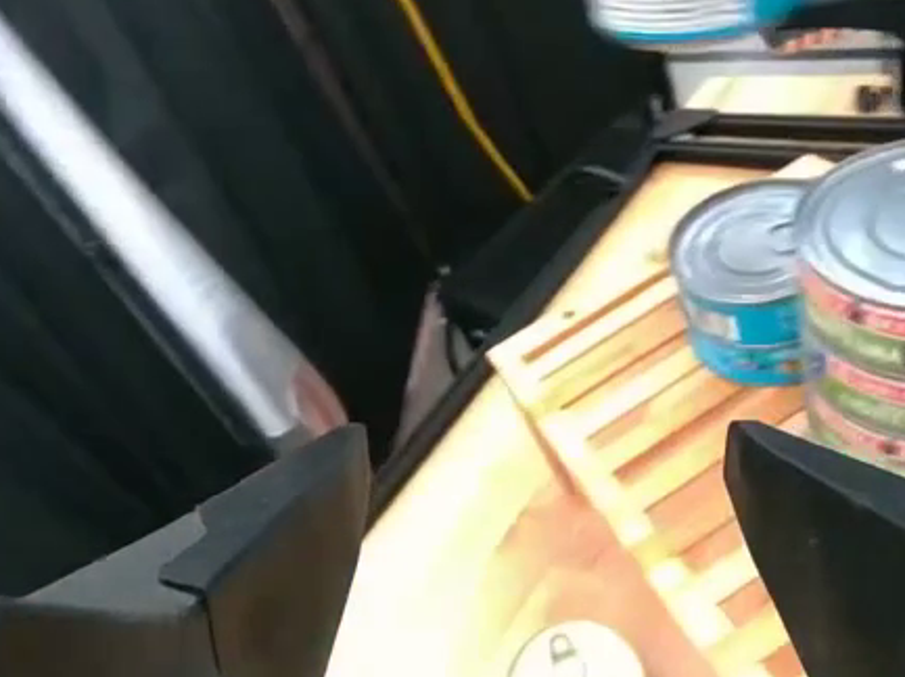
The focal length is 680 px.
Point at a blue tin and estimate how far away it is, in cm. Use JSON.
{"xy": [740, 283], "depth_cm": 29.5}
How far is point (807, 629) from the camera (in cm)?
8.6
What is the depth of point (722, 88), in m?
0.868
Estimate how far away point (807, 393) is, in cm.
27.0
